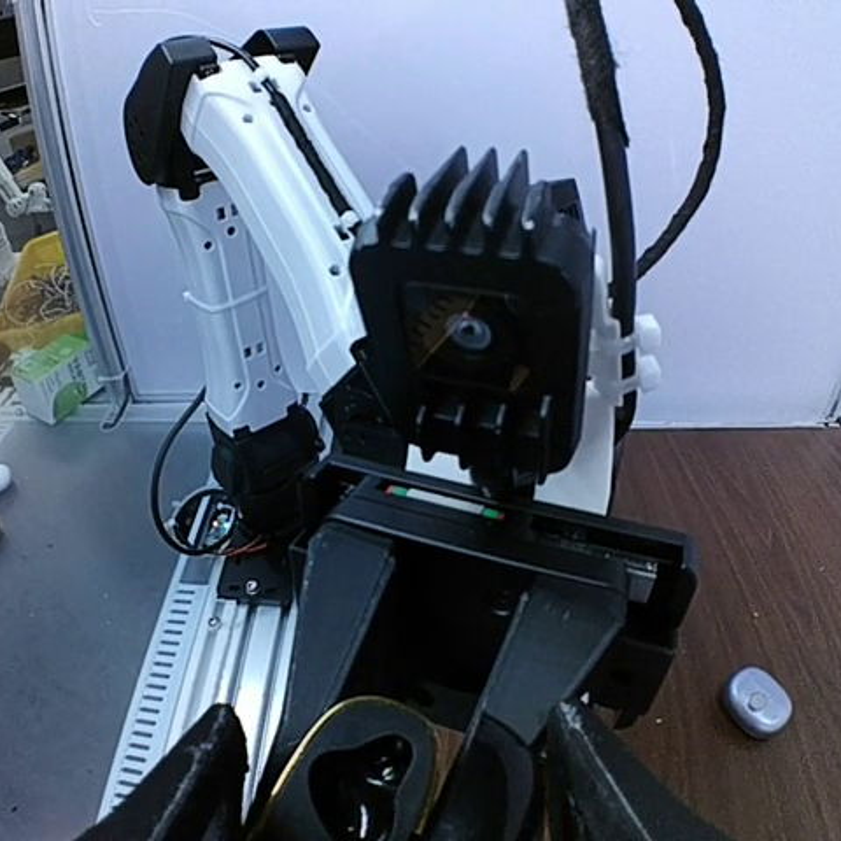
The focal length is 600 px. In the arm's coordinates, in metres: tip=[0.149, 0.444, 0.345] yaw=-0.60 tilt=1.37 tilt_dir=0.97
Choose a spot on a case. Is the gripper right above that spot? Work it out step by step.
Case: at (365, 775)
Going straight down, the gripper lands at: (396, 735)
Gap right in the image: about -0.005 m
Gap up in the image: about -0.008 m
Image right, in the arm's axes = (cos(yaw), sin(yaw)) = (cos(-0.60), sin(-0.60)) = (0.825, -0.565)
Image up, in the arm's axes = (-sin(yaw), cos(yaw)) = (0.565, 0.825)
Move = gap right * image right + gap up * image up = -0.005 * (0.825, -0.565) + (-0.008) * (0.565, 0.825) = (-0.009, -0.004) m
New position = tip + move = (0.149, 0.444) + (-0.009, -0.004) = (0.140, 0.440) m
Length of the move = sqrt((-0.009)^2 + (-0.004)^2) = 0.010 m
Lined up (within 0.02 m)? 0.010 < 0.02, so yes
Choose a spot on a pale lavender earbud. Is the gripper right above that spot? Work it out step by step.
Pale lavender earbud: at (756, 701)
Going straight down, the gripper lands at: (396, 735)
Gap right in the image: about 0.275 m
Gap up in the image: about 0.126 m
Image right, in the arm's axes = (cos(yaw), sin(yaw)) = (cos(-0.60), sin(-0.60)) = (0.825, -0.565)
Image up, in the arm's axes = (-sin(yaw), cos(yaw)) = (0.565, 0.825)
Move = gap right * image right + gap up * image up = 0.275 * (0.825, -0.565) + 0.126 * (0.565, 0.825) = (0.298, -0.051) m
New position = tip + move = (0.149, 0.444) + (0.298, -0.051) = (0.447, 0.393) m
Length of the move = sqrt(0.298^2 + (-0.051)^2) = 0.302 m
Lined up (within 0.02 m)? 0.302 >= 0.02, so no
